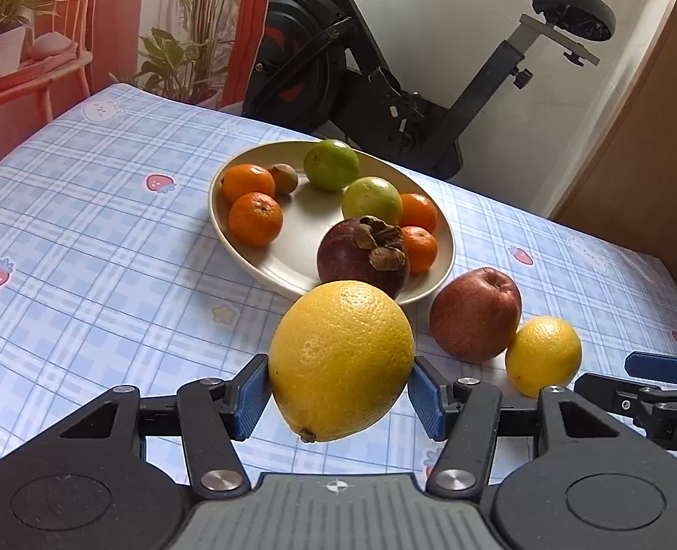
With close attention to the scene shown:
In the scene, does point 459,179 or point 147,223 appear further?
point 459,179

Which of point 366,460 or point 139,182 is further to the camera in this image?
point 139,182

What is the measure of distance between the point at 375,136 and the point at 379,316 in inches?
40.55

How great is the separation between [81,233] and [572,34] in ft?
3.42

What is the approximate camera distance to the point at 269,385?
0.13m

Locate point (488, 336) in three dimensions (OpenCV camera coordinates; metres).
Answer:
(0.092, 0.038, 0.230)

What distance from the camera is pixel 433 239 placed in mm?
295

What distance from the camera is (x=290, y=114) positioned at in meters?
1.14

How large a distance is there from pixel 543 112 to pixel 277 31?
83.4 cm

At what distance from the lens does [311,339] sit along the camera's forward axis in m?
0.12

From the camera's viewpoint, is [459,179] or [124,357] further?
[459,179]

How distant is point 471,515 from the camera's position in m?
0.05

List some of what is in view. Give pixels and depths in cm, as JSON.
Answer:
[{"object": "small brown fruit", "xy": [284, 177], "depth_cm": 31.2}, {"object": "desk", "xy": [80, 281], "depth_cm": 22.1}, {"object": "dark mangosteen", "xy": [361, 258], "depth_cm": 22.8}, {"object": "bowl", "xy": [223, 227], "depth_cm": 25.8}, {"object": "large lemon", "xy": [340, 360], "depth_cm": 11.6}]

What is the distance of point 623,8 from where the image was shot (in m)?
0.69

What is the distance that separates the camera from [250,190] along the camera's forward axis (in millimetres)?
282

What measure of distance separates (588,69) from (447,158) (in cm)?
53.0

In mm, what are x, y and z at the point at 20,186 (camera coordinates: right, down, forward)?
(-280, -75, 257)

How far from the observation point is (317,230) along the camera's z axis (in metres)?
0.30
